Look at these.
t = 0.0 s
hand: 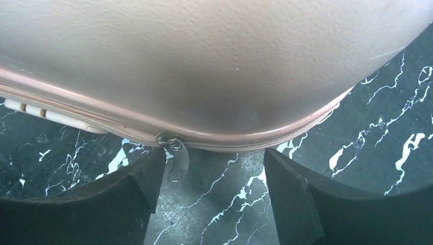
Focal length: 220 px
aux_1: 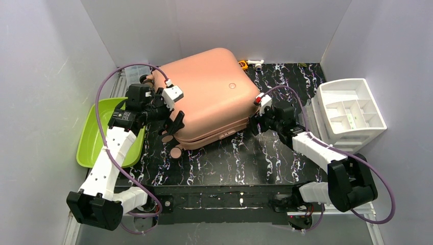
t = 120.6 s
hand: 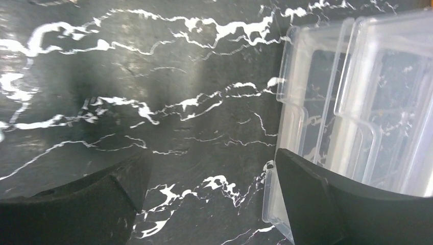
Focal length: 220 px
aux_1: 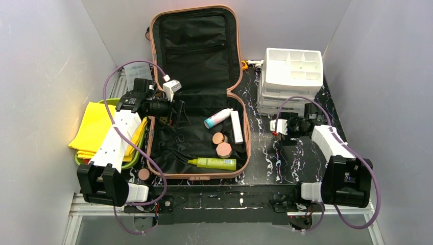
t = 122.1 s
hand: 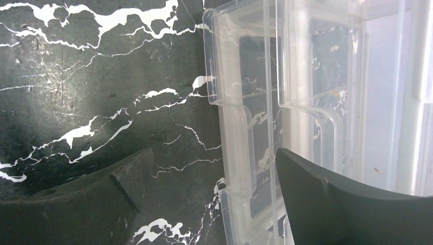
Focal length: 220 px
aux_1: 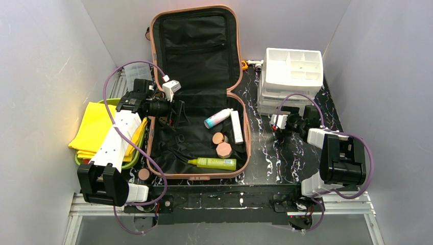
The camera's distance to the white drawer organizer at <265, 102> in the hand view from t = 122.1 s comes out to 24.8 cm.
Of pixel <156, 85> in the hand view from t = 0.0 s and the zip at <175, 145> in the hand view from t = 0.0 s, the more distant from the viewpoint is the zip at <175, 145> in the hand view from t = 0.0 s.
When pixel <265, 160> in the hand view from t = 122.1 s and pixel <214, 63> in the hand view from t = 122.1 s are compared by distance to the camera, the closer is pixel <214, 63> in the hand view from t = 122.1 s.
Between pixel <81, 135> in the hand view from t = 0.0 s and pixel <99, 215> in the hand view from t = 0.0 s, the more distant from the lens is pixel <81, 135> in the hand view from t = 0.0 s.
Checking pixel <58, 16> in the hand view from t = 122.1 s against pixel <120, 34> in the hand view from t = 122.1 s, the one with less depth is pixel <58, 16> in the hand view from t = 122.1 s.
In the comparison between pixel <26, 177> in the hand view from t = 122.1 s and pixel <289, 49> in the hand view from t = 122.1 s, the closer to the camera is pixel <26, 177> in the hand view from t = 122.1 s.
